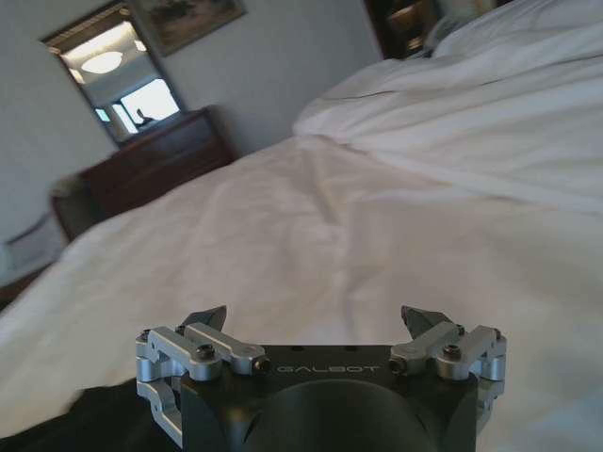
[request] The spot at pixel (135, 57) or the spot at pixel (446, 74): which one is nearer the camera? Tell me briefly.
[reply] Should be the spot at pixel (446, 74).
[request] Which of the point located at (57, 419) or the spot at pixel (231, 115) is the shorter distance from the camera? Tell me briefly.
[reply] Going with the point located at (57, 419).
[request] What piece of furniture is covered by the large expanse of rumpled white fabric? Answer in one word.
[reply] Bed
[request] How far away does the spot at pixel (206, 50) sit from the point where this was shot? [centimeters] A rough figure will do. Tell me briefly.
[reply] Around 313 cm.
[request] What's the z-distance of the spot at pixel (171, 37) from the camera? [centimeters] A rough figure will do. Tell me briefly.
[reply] About 306 cm.
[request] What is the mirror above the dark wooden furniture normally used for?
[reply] Seeing your reflection
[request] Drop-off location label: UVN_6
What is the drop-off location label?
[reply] UVN_6
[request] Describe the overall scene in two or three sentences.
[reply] The tilted view shows a bedroom with rumpled white bedding filling most of the frame. Behind it, a dark wooden piece of furniture stands near a pale wall with a mirror and a framed picture. A black and silver gripper is visible at the bottom edge.
